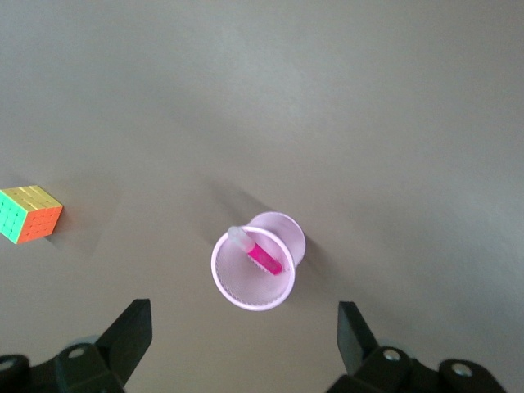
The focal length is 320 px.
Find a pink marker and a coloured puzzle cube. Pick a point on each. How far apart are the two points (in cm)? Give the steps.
Pink marker: pixel (237, 235), depth ≈ 31.0 cm
Coloured puzzle cube: pixel (29, 212), depth ≈ 45.2 cm
Gap in the image plane ≈ 31.1 cm
Depth gap = 45.2 − 31.0 = 14.2 cm
Total distance = √(gap in the image plane² + depth gap²) = √(31.1² + 14.2²) = 34.2 cm
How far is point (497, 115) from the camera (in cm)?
32.6
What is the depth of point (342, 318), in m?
0.143
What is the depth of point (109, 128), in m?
0.458
